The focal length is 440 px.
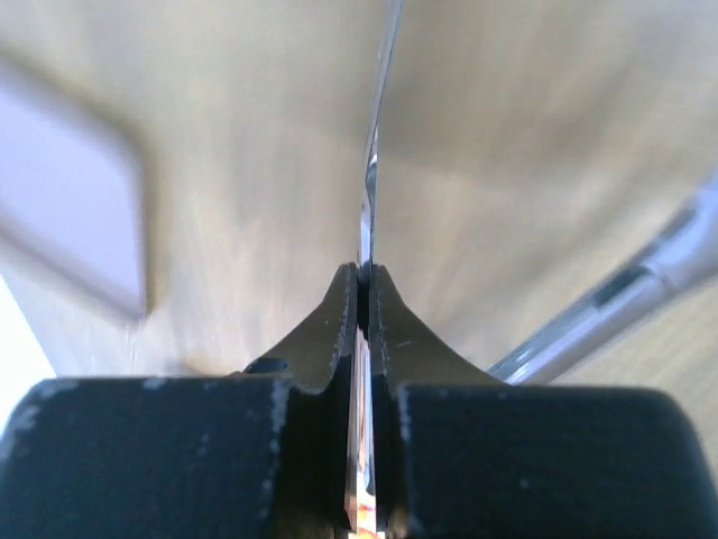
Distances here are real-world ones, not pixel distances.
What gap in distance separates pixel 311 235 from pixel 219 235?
0.236 feet

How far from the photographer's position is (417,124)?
0.19 meters

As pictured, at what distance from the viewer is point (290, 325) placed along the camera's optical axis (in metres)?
0.30

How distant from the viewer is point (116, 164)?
29.4 cm

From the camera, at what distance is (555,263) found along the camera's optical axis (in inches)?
7.70

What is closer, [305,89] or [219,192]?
[305,89]

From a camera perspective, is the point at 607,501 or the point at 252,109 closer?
the point at 607,501

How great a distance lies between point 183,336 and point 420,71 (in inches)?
11.17

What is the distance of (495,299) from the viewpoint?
21.8cm

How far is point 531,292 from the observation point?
0.21 metres

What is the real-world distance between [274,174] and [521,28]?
139mm

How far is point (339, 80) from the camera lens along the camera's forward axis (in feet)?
0.65

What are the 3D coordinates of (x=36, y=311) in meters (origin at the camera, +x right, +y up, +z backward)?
(-0.348, -0.042, -0.461)

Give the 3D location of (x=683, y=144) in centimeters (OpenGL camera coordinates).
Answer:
(11.4, 4.6, -15.4)

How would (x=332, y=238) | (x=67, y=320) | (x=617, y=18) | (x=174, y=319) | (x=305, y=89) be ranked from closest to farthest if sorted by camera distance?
(x=617, y=18)
(x=305, y=89)
(x=332, y=238)
(x=174, y=319)
(x=67, y=320)

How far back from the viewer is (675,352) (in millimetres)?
190
